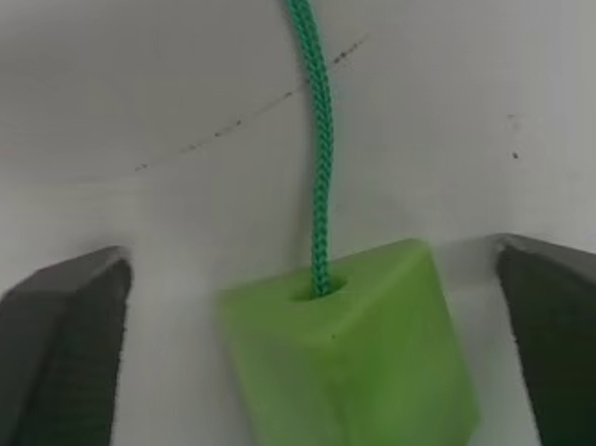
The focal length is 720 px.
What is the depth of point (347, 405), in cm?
7.9
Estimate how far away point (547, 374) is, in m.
0.08
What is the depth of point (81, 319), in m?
0.07
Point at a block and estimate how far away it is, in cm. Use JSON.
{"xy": [354, 379], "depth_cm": 7.9}
